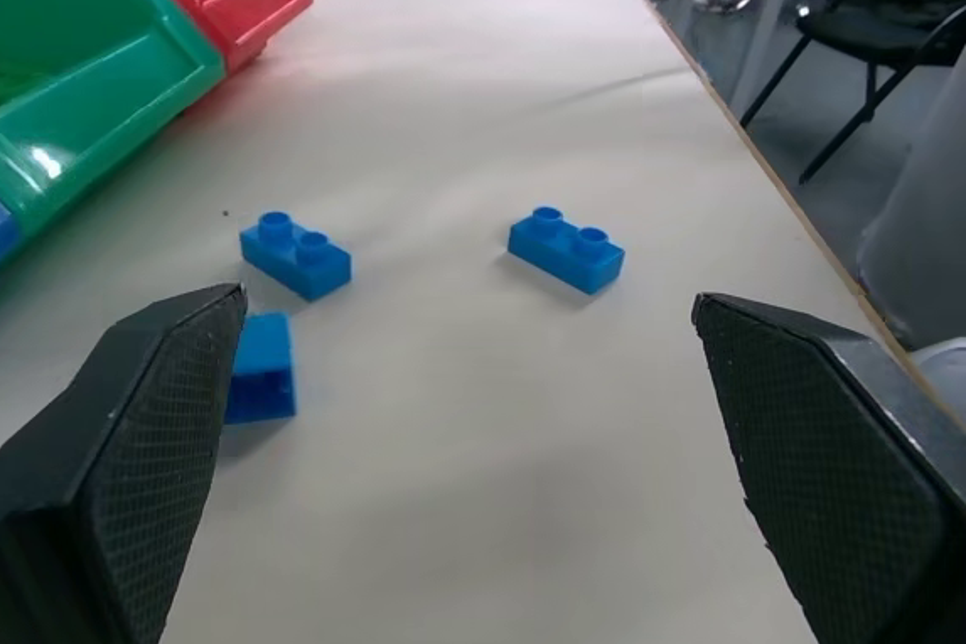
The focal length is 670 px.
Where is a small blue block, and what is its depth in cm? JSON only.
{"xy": [582, 258], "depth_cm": 19.8}
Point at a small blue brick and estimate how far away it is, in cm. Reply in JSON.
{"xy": [263, 385], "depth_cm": 14.5}
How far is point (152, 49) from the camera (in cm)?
23.3
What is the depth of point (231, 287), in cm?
9.7
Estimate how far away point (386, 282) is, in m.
0.20
